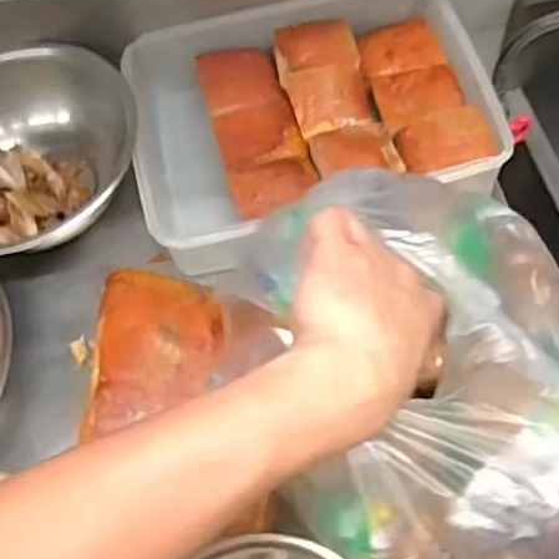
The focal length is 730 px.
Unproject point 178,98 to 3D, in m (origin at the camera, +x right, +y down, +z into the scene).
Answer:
(-0.108, -0.195, 0.780)

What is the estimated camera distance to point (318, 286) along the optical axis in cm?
38.5

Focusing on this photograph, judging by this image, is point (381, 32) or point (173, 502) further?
point (381, 32)

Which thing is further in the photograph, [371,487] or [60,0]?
[60,0]

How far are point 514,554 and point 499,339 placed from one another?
0.128m

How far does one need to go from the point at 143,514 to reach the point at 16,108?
57.2 centimetres

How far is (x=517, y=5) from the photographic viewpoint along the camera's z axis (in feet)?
2.816

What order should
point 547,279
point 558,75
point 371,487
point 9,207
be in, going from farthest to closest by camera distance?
point 558,75, point 9,207, point 547,279, point 371,487

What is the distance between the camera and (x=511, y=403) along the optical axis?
46.4 centimetres

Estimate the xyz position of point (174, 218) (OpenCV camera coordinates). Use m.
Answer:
(-0.106, -0.063, 0.749)

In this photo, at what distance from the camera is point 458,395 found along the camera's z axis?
45.3cm

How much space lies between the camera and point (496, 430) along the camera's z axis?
44.7cm

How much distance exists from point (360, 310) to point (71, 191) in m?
0.464

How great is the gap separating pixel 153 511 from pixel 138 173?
0.440 metres

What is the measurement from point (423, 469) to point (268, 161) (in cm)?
37.2

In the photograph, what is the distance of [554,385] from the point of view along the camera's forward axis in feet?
1.410

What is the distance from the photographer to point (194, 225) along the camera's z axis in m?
0.736

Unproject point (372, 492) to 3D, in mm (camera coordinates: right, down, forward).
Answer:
(55, 124, 437)

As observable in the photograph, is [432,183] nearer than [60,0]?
Yes

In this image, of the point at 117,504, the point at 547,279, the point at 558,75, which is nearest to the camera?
the point at 117,504

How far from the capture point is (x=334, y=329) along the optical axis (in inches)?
14.48

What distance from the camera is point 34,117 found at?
0.752 metres

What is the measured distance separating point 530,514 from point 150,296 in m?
0.336
